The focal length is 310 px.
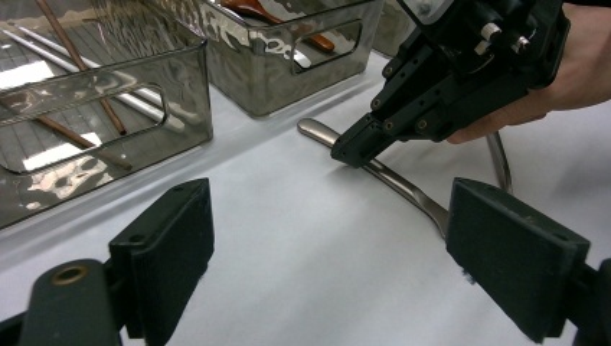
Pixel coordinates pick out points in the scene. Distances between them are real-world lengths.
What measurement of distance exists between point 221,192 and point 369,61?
0.24 m

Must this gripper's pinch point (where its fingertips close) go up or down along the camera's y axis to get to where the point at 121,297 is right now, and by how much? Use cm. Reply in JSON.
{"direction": "down", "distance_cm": 1.8}

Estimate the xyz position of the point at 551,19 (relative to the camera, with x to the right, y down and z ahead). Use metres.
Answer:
(0.109, -0.068, 0.137)

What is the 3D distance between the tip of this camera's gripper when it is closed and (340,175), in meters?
0.12

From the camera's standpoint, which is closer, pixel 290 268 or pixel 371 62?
pixel 290 268

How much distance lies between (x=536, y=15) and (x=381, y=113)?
93 mm

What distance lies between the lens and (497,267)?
0.08 metres

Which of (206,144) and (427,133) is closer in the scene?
(427,133)

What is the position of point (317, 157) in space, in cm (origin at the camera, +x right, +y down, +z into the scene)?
(1.0, -1.2, 23.9)

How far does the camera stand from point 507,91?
15.2cm

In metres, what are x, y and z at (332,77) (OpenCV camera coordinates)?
(0.025, -0.091, 0.295)

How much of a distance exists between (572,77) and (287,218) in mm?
176

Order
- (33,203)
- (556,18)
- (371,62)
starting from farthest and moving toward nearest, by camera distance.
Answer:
(371,62) → (33,203) → (556,18)

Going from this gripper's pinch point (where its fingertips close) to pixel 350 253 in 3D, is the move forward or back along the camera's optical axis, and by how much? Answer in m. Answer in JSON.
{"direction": "forward", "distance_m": 0.074}

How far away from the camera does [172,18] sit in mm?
207

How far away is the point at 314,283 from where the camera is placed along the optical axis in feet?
0.56

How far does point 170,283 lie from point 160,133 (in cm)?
15.2

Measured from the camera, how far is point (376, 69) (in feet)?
1.12

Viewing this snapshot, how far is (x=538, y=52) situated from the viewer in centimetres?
13.8

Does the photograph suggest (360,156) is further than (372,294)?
Yes

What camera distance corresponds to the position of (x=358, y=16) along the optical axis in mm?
266

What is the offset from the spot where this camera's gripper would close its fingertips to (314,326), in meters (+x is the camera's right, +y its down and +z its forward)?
(-0.005, 0.069, 0.043)

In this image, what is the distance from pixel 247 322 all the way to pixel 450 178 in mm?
178

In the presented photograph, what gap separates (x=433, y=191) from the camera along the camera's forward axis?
22.7 centimetres

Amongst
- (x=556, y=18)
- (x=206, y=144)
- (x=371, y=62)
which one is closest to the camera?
(x=556, y=18)

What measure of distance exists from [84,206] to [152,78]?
89 millimetres

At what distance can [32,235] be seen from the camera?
17.2 centimetres
